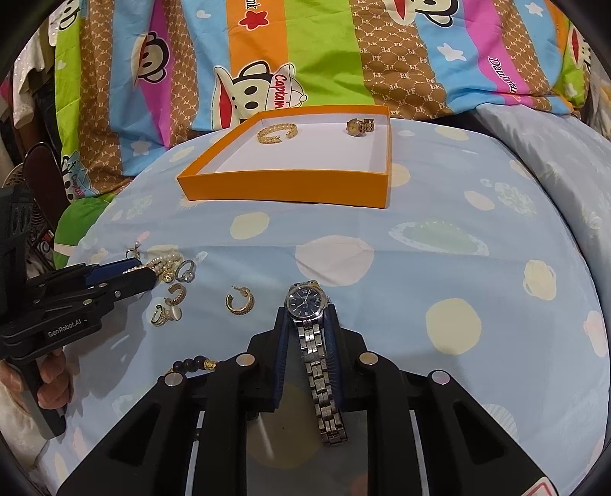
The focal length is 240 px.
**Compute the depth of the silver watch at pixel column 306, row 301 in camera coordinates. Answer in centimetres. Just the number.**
11.9

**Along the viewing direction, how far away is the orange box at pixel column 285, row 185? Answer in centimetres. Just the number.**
18.5

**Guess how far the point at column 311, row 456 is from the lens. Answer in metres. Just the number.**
0.079

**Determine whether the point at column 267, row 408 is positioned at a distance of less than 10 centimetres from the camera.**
yes

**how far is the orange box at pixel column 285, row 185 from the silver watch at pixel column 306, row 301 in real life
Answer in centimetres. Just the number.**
10.5

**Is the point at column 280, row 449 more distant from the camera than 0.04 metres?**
yes

